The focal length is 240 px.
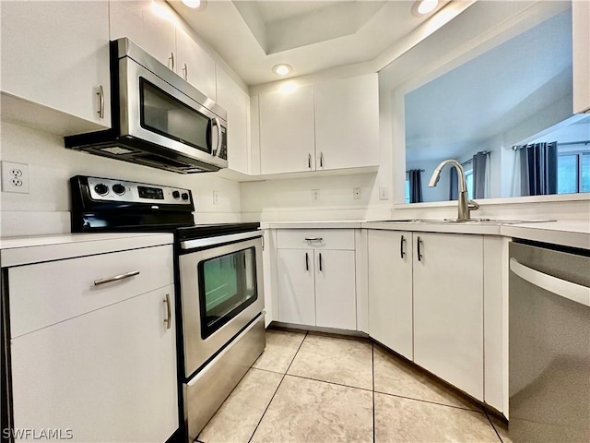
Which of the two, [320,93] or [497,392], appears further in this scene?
[320,93]

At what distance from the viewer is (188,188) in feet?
6.06

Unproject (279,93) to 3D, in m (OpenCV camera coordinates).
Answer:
(-0.14, -1.15, 2.18)

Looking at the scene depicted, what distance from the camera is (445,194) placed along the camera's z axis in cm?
210

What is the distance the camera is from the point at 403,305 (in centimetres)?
146

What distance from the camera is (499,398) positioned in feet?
3.35

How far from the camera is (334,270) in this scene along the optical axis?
184 centimetres

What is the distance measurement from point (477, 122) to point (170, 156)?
2133 mm

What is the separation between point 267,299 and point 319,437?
0.98m

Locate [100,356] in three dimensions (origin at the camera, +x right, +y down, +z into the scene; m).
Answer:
(-0.56, 0.39, 0.69)

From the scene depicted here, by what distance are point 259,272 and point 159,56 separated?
4.56 feet

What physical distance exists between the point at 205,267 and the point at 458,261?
1.21 meters

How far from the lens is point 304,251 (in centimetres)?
190

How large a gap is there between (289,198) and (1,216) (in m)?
1.89

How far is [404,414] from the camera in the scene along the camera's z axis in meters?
1.15

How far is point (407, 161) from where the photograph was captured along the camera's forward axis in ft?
7.23

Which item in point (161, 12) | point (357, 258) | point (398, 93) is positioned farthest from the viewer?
point (398, 93)

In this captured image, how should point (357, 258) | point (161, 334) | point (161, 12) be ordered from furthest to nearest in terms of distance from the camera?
point (357, 258) → point (161, 12) → point (161, 334)

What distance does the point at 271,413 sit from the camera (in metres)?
1.17

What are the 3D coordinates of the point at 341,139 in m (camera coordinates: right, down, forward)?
(0.39, -0.69, 2.04)

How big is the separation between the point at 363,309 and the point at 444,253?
30.9 inches

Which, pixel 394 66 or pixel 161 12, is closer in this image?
pixel 161 12
